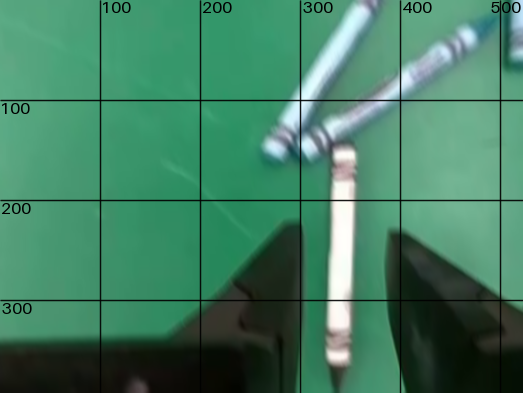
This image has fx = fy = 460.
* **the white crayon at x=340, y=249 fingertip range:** 6.0 centimetres
